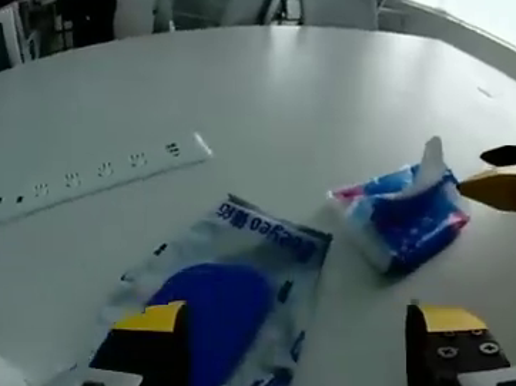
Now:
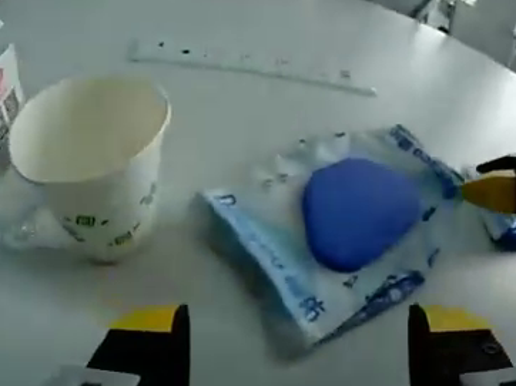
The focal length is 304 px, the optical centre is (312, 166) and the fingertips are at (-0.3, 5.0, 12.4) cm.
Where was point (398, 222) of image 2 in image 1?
[250, 320]
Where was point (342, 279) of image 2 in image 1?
out of view
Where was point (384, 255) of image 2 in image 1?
[241, 366]
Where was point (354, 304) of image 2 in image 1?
out of view
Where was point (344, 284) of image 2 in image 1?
out of view
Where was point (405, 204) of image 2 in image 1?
[254, 295]
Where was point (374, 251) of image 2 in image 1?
[229, 366]
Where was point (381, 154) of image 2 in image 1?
[213, 248]
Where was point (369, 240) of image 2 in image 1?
[222, 353]
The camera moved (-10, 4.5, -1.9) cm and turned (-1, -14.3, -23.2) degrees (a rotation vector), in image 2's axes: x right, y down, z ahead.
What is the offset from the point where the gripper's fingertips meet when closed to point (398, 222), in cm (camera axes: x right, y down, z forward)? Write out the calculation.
In image 1: (250, 320)
Lens distortion: too large to triangulate
Depth ≈ 21.0 cm
Right of the camera ≈ 6.2 cm
Down from the camera ≈ 4.1 cm
From the fingertips = (right, down, depth) − fingertips = (6.2, 4.1, 21.0) − (-0.3, 5.0, 12.4) = (6.5, -0.9, 8.6) cm
Is that point where the fingertips would close? no
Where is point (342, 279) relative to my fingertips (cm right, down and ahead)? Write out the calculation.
In image 1: out of view, so can't triangulate
Depth ≈ 17.2 cm
Right of the camera ≈ 1.8 cm
Down from the camera ≈ 6.8 cm
From the fingertips = (right, down, depth) − fingertips = (1.8, 6.8, 17.2) − (-0.3, 5.0, 12.4) = (2.1, 1.8, 4.8) cm
Is that point where the fingertips would close? no
